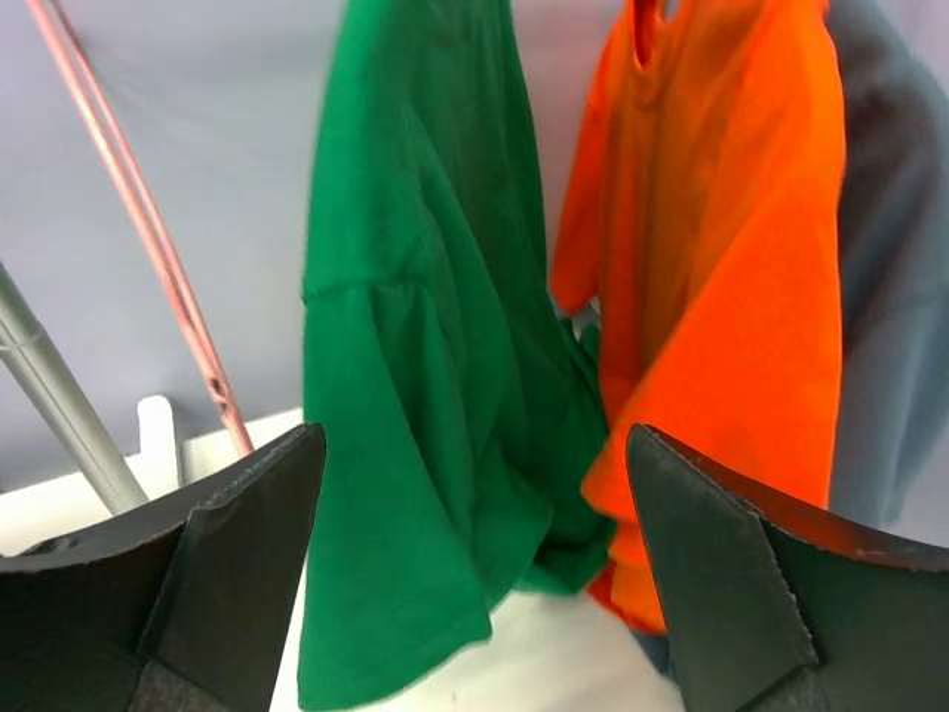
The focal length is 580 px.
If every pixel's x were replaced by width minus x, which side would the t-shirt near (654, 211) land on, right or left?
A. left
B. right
A
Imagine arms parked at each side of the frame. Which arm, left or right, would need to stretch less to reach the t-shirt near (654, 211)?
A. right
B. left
A
